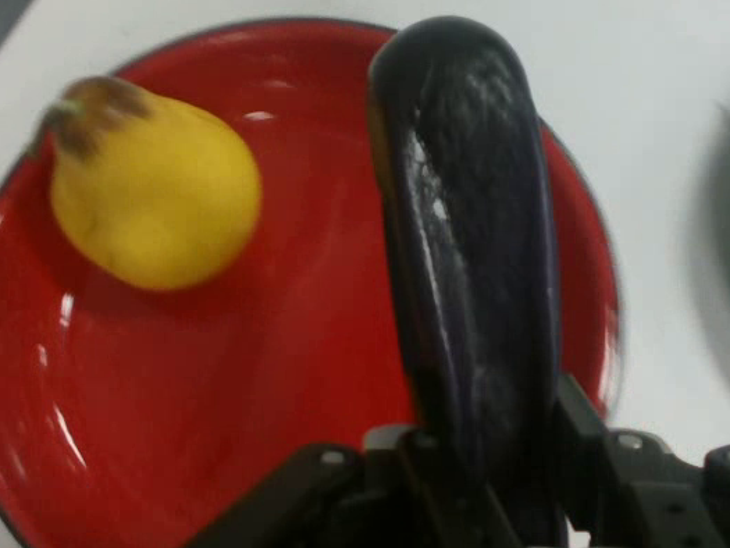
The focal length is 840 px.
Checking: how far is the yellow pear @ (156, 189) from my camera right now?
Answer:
approximately 28.8 cm
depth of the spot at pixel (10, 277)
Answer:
approximately 32.7 cm
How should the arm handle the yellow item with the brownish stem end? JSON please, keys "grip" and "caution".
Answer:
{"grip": "close gently around the rounded yellow body", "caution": "use light force to avoid bruising it, and don't pull on the stem"}
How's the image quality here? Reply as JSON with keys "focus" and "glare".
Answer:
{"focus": "soft, somewhat blurry overall", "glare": "small bright reflections on glossy surfaces"}
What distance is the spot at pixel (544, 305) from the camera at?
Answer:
approximately 15.8 cm
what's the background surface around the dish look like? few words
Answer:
Plain, whitish flat surface
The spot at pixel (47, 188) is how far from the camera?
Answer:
approximately 32.9 cm
